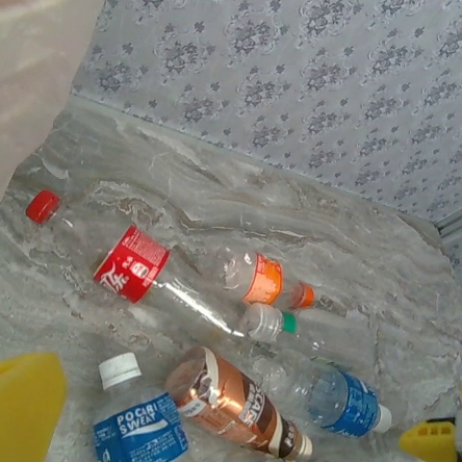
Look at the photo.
Answer: to be horizontally centred in the photo, the white cap located at (121, 367) moves right.
To be in the horizontal centre of the wrist-camera image, the Pocari Sweat bottle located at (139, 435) would need to be nudged to the right.
